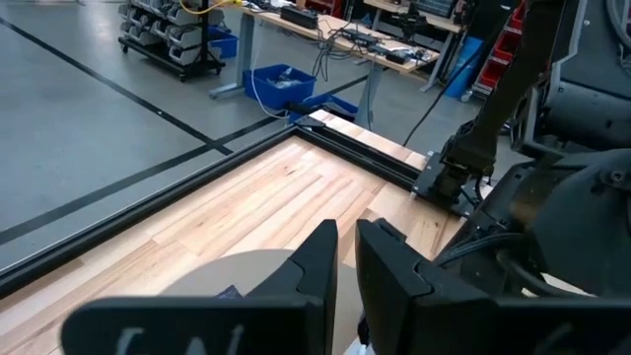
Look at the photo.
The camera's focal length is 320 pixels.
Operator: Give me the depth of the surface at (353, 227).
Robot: 55.5 centimeters.
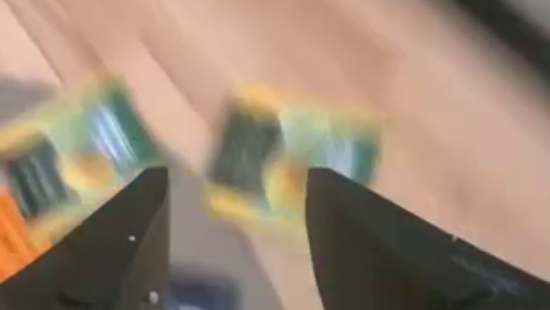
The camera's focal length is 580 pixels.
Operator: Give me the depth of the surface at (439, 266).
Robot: 7.2 centimeters.
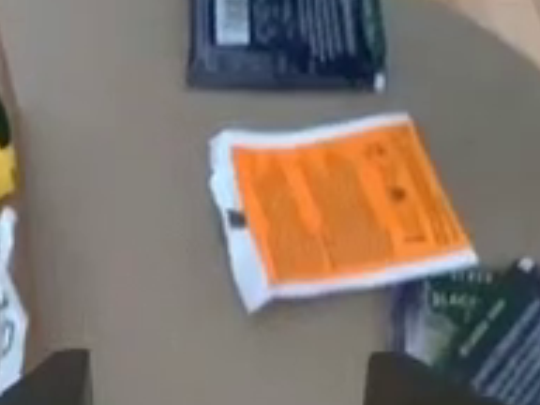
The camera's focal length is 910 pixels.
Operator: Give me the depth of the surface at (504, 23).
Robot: 37.4 centimeters.
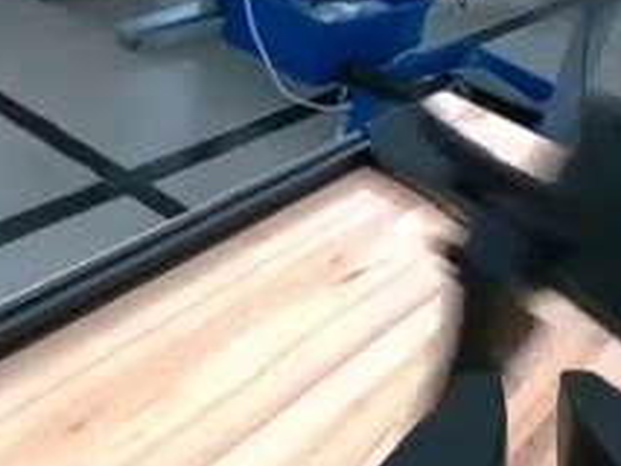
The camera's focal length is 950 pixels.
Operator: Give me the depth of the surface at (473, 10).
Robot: 344.0 centimeters.
